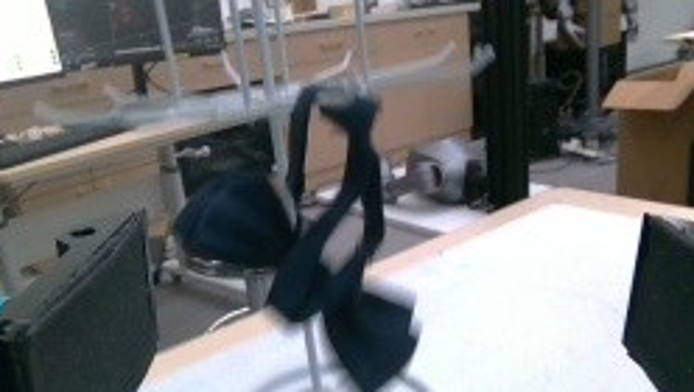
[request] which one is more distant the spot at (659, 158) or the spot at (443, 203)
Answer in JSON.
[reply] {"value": "spot at (443, 203)"}
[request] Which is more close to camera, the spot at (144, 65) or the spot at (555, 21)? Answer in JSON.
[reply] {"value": "spot at (144, 65)"}
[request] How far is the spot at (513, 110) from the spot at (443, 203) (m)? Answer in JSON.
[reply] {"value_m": 1.15}
